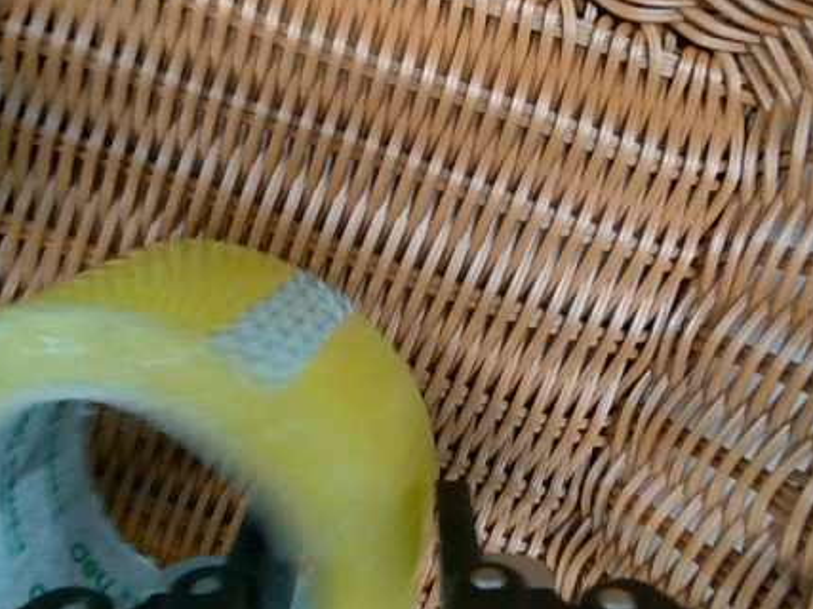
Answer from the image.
Operator: In the end effector frame, what up/down move lines me up with the tape located at column 212, row 341 (metres)?
Robot: up 0.051
Operator: Is the tape located at column 212, row 341 right of the gripper or left of it?
Robot: left
Operator: Tell me the distance from the viewpoint to the tape located at column 212, row 341. Answer in metres. Leave out the unit.
Robot: 0.118
